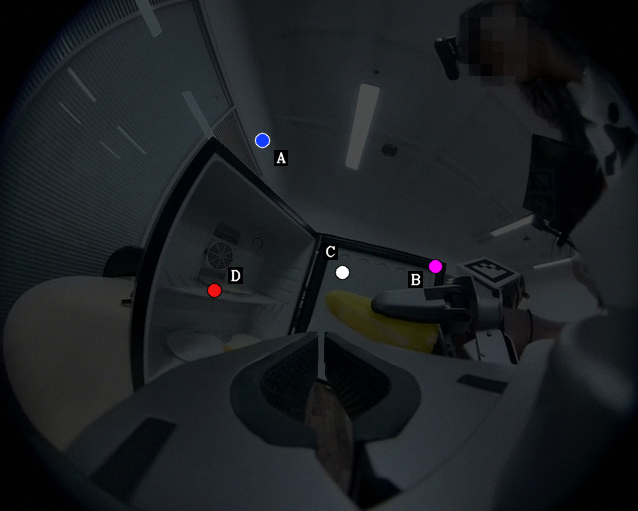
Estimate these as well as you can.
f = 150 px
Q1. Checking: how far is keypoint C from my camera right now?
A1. 17.8 in from the camera.

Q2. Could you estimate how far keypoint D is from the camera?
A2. Close to 11.8 in.

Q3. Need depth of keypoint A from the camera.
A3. Around 67.8 in.

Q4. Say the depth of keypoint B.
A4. It's roughly 15.7 in from the lens.

